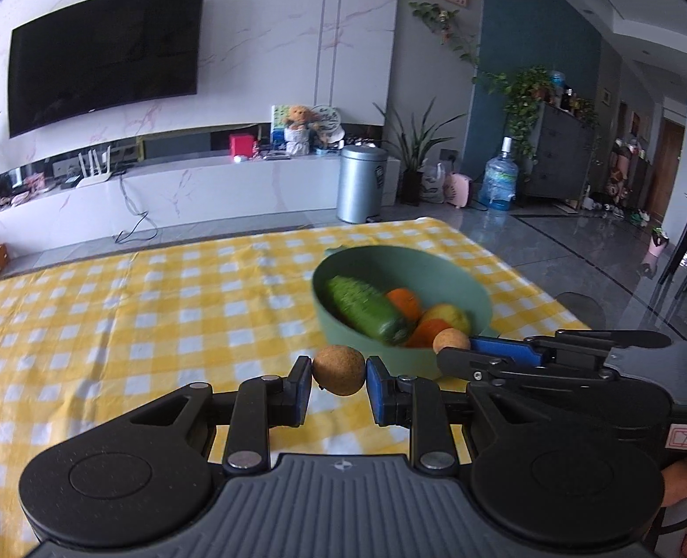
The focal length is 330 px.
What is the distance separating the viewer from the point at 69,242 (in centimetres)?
133.4

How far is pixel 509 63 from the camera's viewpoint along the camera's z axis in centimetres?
206.0

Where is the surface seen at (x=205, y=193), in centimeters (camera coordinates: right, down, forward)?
(-73.0, -46.0, 159.9)

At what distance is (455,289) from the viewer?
399mm

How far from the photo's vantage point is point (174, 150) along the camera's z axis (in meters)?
1.64

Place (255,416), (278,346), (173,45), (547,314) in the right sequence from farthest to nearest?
(173,45), (547,314), (278,346), (255,416)

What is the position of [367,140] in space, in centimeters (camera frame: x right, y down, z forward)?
(15.7, -89.7, 199.7)

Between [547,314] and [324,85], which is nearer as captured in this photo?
[547,314]

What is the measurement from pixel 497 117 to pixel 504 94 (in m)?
0.23

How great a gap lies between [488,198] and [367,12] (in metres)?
1.69

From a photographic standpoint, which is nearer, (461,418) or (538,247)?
(461,418)

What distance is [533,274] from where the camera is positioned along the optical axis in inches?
58.76

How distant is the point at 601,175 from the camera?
3.19 m

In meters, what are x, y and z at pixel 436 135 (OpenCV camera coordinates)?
(0.696, -1.085, 2.236)

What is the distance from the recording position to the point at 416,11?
166.2cm

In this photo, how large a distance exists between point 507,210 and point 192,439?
280.0 centimetres

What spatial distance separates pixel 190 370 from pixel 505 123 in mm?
2961

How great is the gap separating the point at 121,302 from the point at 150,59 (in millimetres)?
1592

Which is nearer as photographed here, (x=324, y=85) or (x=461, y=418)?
(x=461, y=418)

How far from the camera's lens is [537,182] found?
2505mm

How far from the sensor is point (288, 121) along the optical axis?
176.5 centimetres

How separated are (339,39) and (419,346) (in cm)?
203.9

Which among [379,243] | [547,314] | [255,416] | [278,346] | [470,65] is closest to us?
[255,416]
